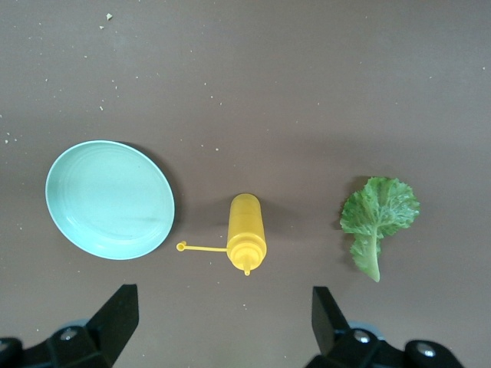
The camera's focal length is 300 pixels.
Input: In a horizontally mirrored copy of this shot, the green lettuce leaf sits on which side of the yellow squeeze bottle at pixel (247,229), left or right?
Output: left
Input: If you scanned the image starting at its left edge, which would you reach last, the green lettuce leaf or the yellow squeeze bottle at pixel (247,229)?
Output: the green lettuce leaf
